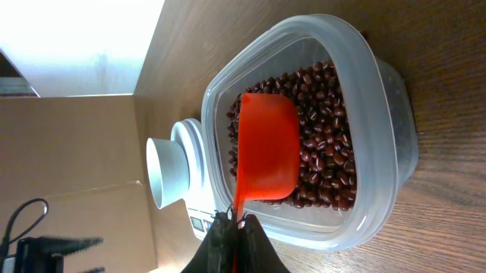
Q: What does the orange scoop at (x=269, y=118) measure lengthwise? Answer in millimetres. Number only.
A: 57
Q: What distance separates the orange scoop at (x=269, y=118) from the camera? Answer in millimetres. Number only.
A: 128
